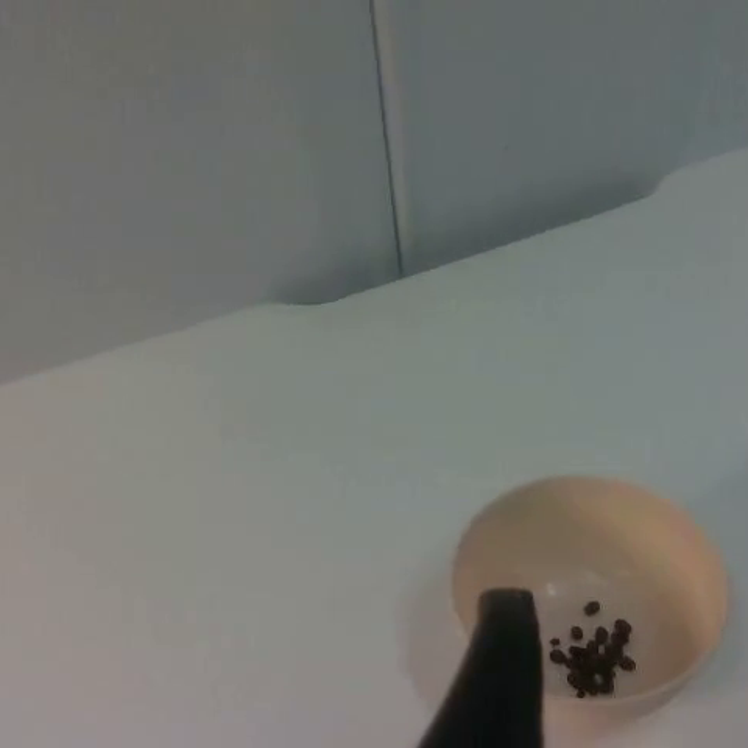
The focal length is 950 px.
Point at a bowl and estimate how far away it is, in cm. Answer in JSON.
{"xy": [578, 541], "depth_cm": 55.9}
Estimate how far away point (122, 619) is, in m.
0.573
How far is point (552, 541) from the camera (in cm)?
55.7
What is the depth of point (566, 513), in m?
0.550
